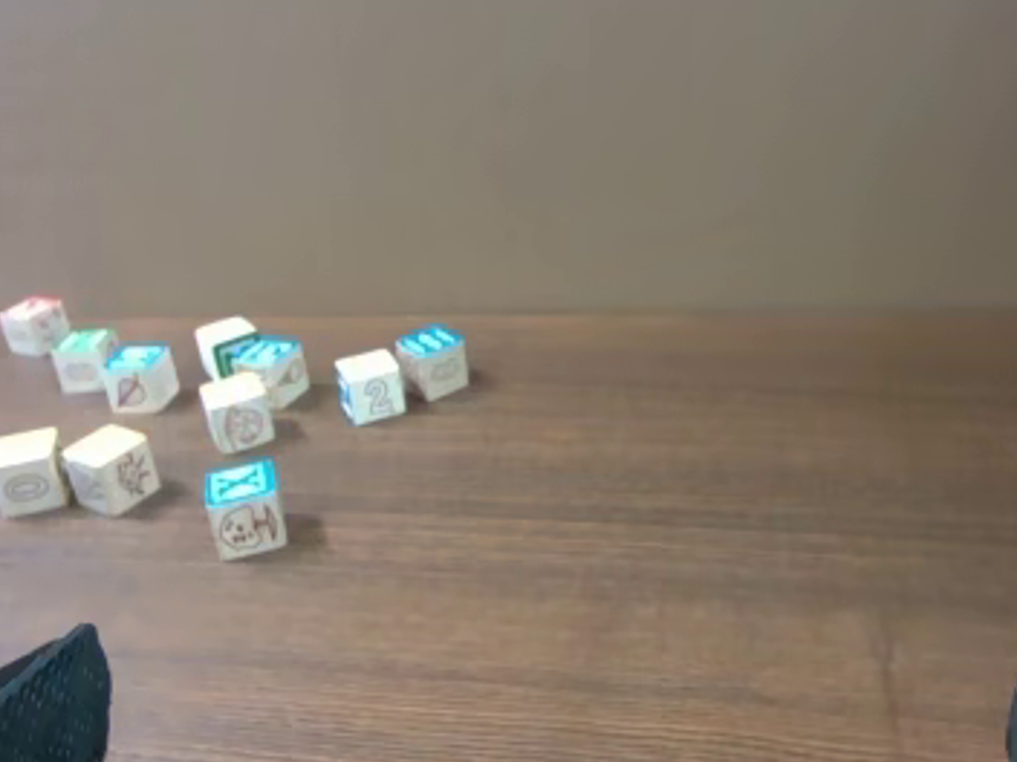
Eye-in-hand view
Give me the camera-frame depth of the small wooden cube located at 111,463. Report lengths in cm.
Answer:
44.7
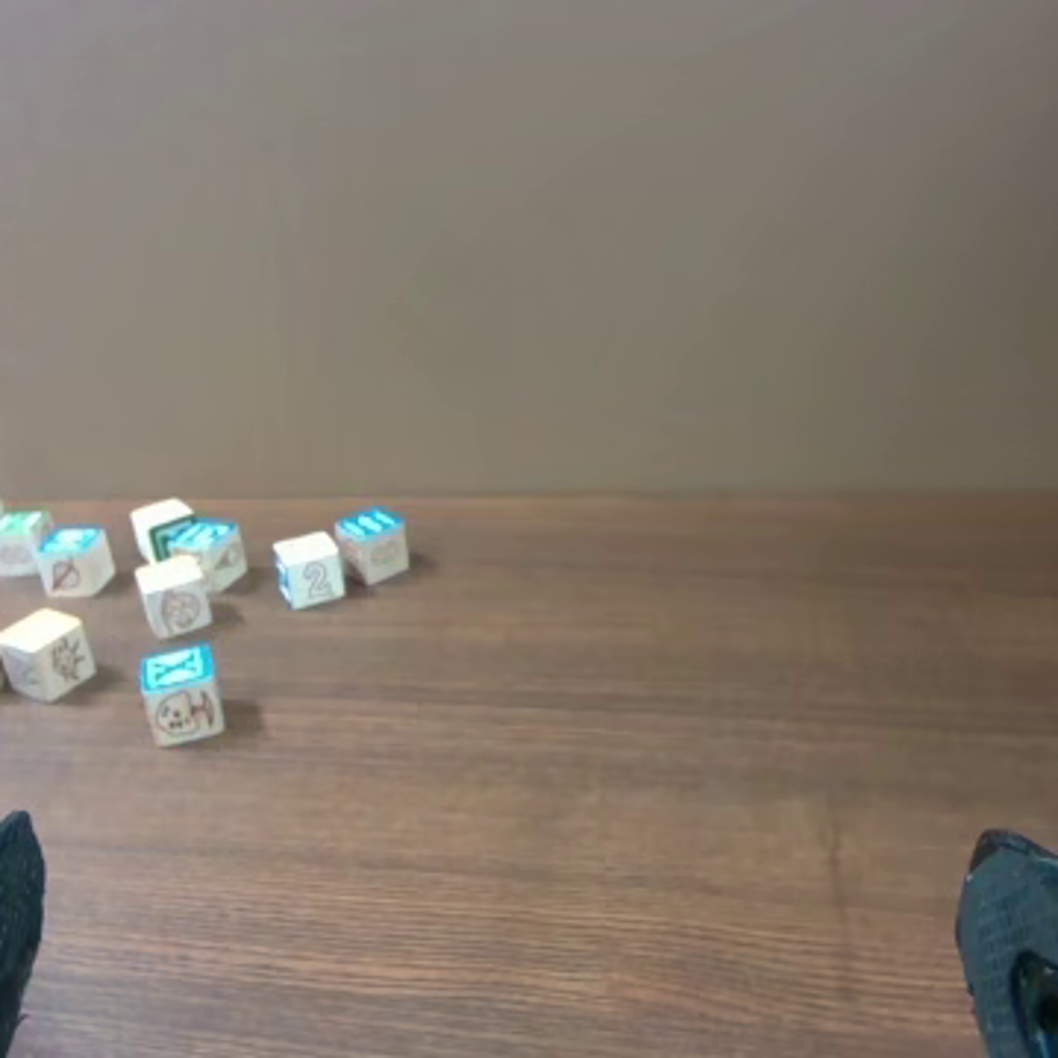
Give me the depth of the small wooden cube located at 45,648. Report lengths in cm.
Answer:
44.7
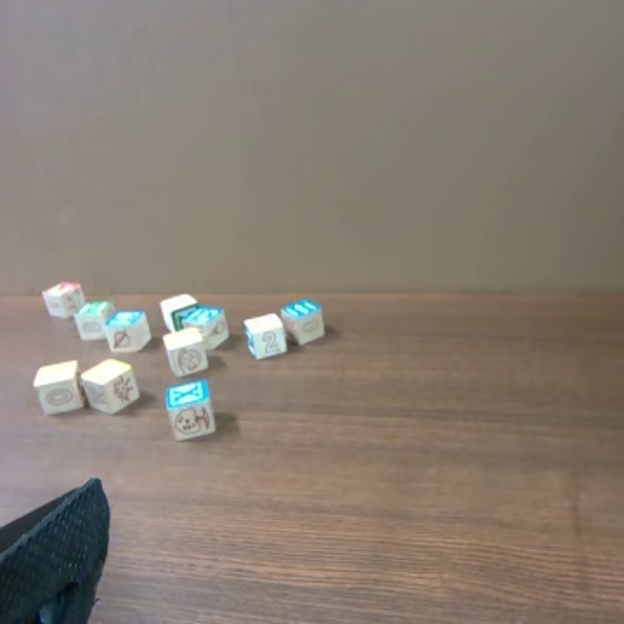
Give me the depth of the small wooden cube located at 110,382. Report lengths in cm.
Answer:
44.7
